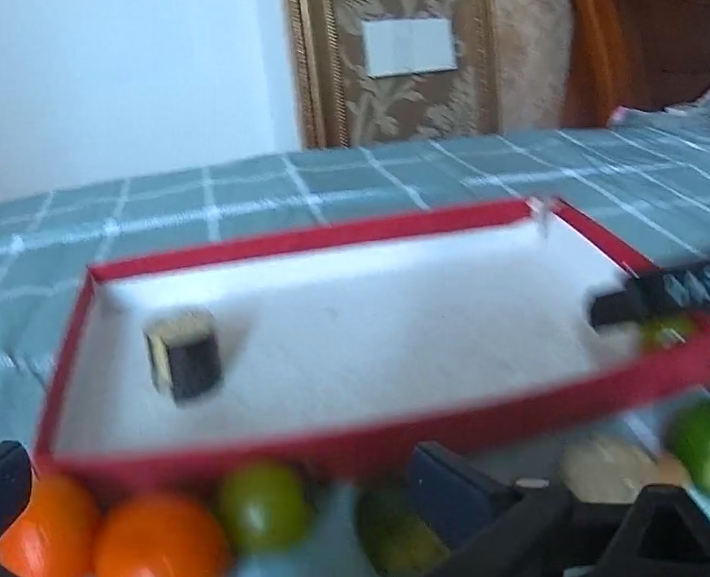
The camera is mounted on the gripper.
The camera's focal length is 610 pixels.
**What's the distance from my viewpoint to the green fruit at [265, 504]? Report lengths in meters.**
Approx. 0.187 m.

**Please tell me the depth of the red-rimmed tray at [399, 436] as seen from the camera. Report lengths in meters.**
Approx. 0.224 m.

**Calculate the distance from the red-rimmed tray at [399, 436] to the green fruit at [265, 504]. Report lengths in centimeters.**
Approx. 6.0 cm.

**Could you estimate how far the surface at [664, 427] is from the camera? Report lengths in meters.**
Approx. 0.250 m.

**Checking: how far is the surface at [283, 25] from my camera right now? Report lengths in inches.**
Approx. 32.3 in.

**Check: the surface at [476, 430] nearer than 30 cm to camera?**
Yes.

